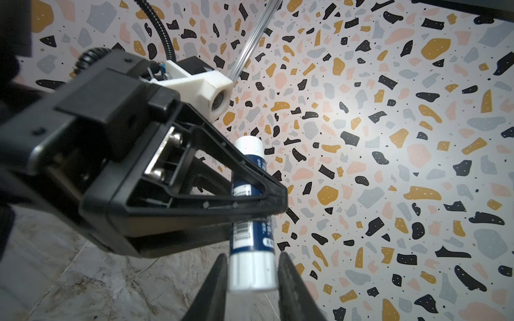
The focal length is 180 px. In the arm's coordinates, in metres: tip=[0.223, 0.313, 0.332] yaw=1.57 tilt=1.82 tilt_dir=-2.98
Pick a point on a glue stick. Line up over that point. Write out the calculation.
Glue stick: pixel (251, 241)
Spot straight below the gripper: (250, 261)
Offset right in the image ≈ -0.005 m
Offset up in the image ≈ 0.000 m
Image right, in the arm's axes = (cos(yaw), sin(yaw)) = (cos(1.57), sin(1.57)) = (0.001, 1.000)
Image up, in the arm's axes = (-sin(yaw), cos(yaw)) = (-1.000, 0.001)
Move = offset right · image right + offset up · image up = -0.005 · (0.001, 1.000) + 0.000 · (-1.000, 0.001) = (0.000, -0.005) m
Goal = tip + move = (0.223, 0.313) + (0.000, -0.005) = (0.223, 0.308) m
Distance to move = √(0.000² + (-0.005)²) = 0.005 m
Already lined up (within 0.02 m)? 0.005 < 0.02, so yes
